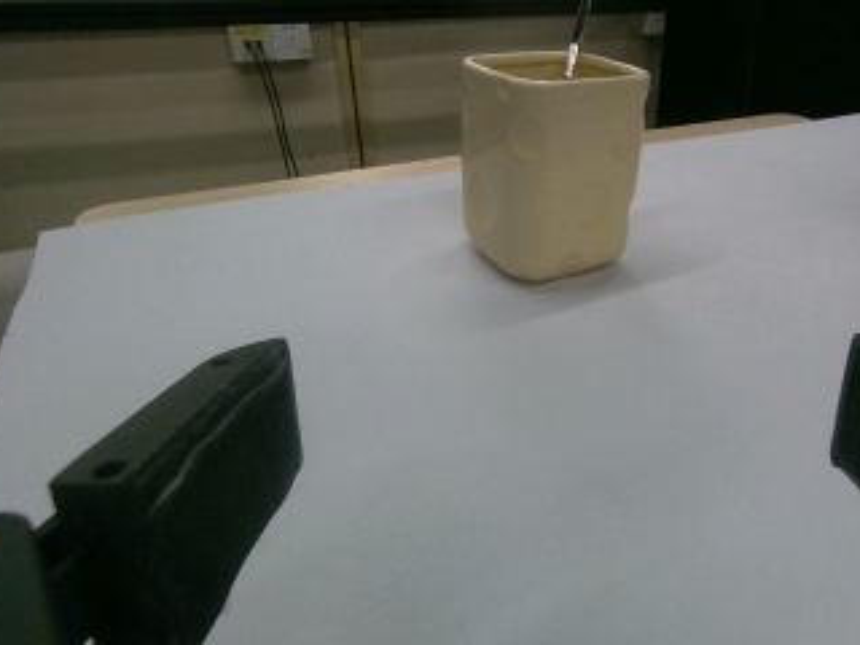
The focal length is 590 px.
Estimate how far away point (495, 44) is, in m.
1.567
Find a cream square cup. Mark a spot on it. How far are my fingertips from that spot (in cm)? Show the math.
Where the fingertips would meet: pixel (558, 361), depth: about 11.4 cm
Cream square cup: pixel (549, 127), depth: about 27.5 cm
Forward = object depth - fingertip depth = 27.5 - 11.4 = 16.1 cm
Right of the fingertips: about 0.9 cm
Down from the fingertips: about -9.9 cm
Distance = sqrt(forward^2 + right^2 + down^2) = sqrt(16.1^2 + 0.9^2 + (-9.9)^2) = 18.9 cm
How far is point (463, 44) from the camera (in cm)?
152.6
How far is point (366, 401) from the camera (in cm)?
24.6
